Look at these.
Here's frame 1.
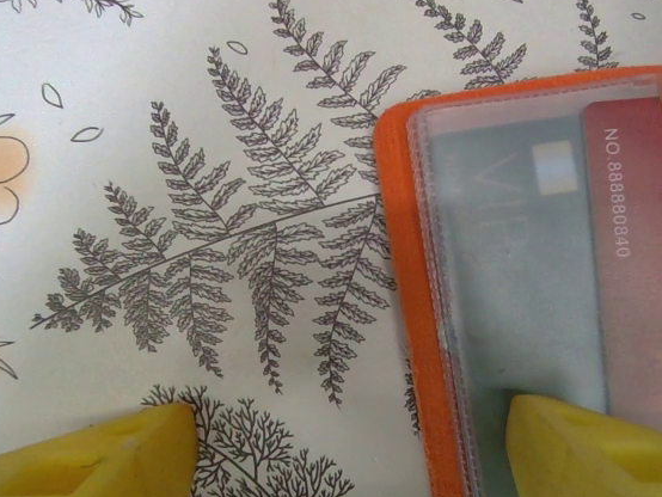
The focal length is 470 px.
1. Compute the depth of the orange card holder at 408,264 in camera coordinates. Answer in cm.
approximately 9.9 centimeters
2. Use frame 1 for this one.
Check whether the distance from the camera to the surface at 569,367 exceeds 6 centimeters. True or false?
true
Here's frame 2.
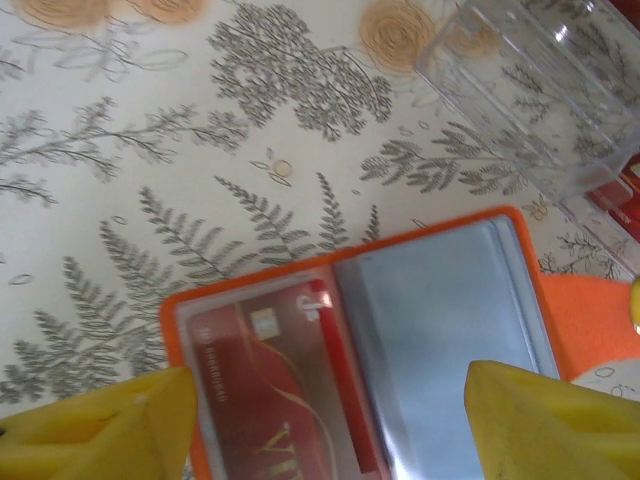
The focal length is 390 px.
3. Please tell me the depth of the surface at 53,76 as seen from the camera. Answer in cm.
approximately 15.3 centimeters
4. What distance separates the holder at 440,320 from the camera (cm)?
approximately 15.3 centimeters
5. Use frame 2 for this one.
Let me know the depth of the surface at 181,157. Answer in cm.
approximately 15.9 centimeters
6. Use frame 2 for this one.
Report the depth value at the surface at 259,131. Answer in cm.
approximately 16.8 centimeters
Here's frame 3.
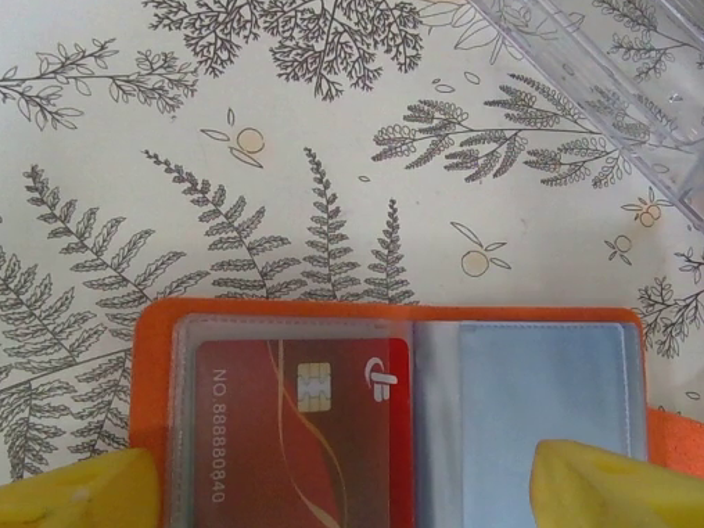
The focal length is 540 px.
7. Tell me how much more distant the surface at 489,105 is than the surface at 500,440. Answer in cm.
approximately 2.8 centimeters
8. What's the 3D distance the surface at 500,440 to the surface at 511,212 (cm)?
approximately 6.7 centimeters
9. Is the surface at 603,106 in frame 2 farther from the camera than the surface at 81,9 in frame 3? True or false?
true
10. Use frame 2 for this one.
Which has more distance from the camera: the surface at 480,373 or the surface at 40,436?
the surface at 480,373
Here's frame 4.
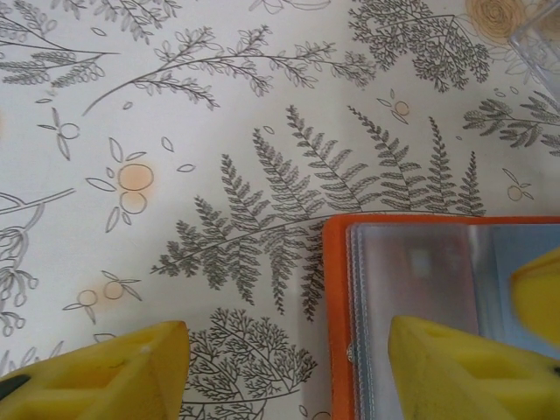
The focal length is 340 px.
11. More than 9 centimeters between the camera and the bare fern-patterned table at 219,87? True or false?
true
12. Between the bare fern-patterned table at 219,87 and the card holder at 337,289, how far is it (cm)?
approximately 9.7 centimeters
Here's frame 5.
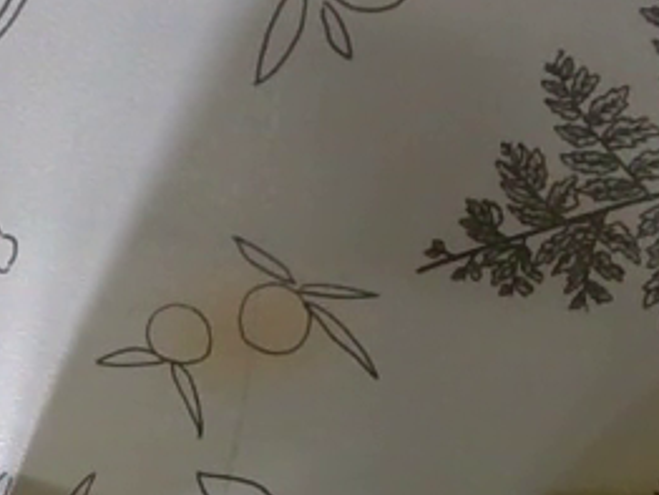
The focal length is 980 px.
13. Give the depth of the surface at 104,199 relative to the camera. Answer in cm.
approximately 9.1 centimeters
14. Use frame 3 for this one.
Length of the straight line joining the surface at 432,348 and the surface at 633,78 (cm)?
approximately 12.0 centimeters
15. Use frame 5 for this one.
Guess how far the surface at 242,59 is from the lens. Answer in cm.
approximately 8.9 centimeters
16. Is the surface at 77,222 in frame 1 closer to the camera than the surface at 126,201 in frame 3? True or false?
true
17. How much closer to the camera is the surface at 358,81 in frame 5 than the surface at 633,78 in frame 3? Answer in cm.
9.6 centimeters
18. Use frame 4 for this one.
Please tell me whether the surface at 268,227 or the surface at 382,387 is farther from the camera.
the surface at 268,227
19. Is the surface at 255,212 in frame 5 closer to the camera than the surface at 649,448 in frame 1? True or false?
false
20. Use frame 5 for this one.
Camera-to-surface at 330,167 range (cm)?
approximately 8.9 centimeters
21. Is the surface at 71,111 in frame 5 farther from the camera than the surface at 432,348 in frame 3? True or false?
false
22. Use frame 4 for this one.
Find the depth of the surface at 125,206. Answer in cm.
approximately 13.1 centimeters
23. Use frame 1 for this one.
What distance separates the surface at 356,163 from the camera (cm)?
approximately 10.5 centimeters
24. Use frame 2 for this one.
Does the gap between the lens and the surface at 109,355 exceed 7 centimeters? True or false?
true
